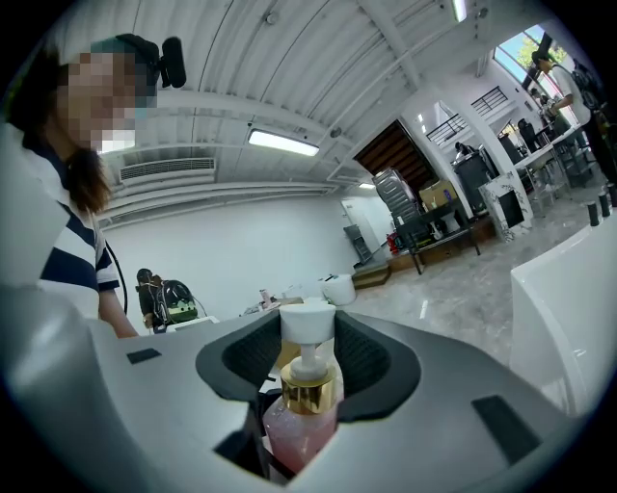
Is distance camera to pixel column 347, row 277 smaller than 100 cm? no
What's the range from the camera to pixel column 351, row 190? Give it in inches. Close to 200.5 in.
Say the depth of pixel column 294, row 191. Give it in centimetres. Approximately 308.8 cm.
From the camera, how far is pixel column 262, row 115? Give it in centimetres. Roughly 134.3 cm.
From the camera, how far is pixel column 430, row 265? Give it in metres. Pixel column 430, row 265 sits about 1.973 m away.
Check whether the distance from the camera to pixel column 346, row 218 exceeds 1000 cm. no
